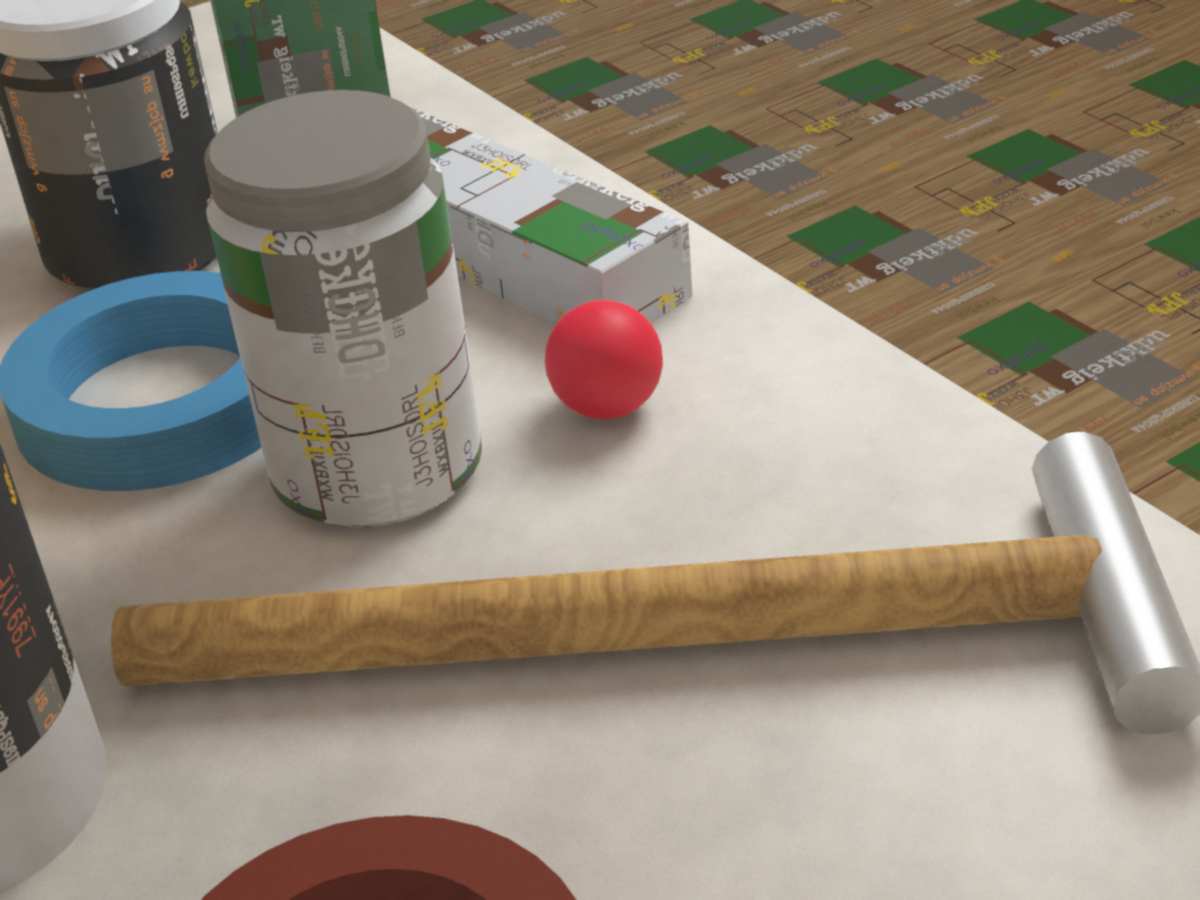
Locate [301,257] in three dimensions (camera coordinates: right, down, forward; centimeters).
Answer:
(-9.1, -5.9, 55.9)

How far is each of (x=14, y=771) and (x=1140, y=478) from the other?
133.5 centimetres

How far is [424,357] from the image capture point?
595 mm

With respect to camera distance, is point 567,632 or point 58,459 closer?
point 567,632

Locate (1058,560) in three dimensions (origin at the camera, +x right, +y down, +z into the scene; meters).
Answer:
(0.138, 0.033, 0.551)

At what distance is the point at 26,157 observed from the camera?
0.734 m

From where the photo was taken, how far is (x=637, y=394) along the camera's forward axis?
0.650m

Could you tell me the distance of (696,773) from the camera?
52.7 centimetres

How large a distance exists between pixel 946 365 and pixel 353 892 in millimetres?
1423

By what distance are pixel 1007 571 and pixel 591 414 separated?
17.0cm

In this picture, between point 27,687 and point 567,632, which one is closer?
point 27,687

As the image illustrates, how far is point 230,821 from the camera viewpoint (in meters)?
0.527

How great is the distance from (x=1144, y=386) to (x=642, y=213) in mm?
1175

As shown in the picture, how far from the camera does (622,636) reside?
55.6 cm

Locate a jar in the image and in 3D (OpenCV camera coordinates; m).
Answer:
(345, 305), at (-0.079, -0.045, 0.570)

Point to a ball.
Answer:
(603, 359)

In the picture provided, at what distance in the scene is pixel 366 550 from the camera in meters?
0.620

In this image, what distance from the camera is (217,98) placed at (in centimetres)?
91.3

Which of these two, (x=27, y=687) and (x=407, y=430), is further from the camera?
(x=407, y=430)
